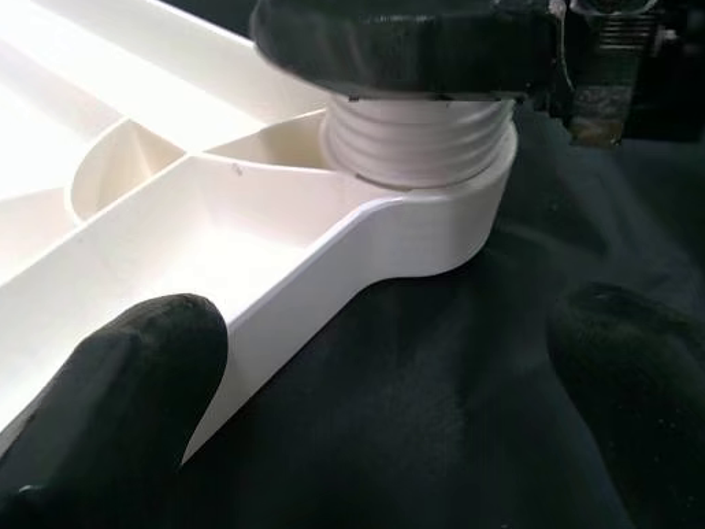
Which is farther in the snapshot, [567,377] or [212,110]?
[212,110]

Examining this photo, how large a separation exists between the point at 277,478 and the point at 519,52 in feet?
0.363

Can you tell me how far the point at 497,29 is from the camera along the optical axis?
0.091 meters

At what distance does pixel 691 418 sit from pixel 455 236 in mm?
100

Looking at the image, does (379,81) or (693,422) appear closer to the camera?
(693,422)

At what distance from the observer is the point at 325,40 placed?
0.336 feet

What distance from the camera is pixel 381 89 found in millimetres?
103

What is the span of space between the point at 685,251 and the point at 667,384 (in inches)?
5.42

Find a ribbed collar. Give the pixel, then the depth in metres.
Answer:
(419, 140), 0.137 metres

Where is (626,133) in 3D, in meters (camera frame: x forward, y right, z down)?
(0.107, 0.052, -0.025)

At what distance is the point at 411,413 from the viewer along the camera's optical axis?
152 mm

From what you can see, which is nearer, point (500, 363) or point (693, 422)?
point (693, 422)

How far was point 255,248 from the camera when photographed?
0.545 ft

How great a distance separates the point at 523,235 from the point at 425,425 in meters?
0.079

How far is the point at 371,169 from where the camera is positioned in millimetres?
146

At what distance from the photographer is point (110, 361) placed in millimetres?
68

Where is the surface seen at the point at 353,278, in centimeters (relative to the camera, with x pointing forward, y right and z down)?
(16.0, 0.0, 0.4)

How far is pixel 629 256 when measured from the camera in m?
0.186
